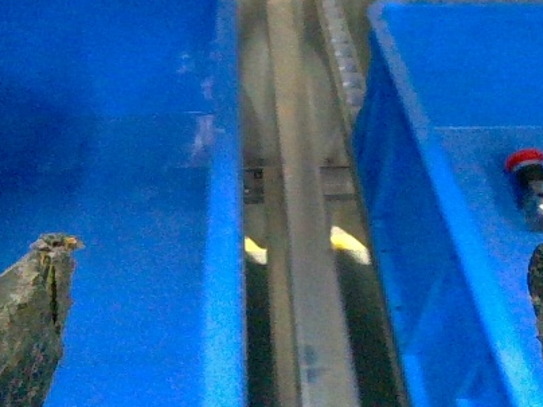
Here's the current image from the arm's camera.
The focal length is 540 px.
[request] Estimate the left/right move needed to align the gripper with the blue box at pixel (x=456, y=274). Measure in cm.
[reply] I'd say 10.7 centimetres to the right.
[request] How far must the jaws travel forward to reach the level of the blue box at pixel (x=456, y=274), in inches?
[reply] 5.9 inches ahead.
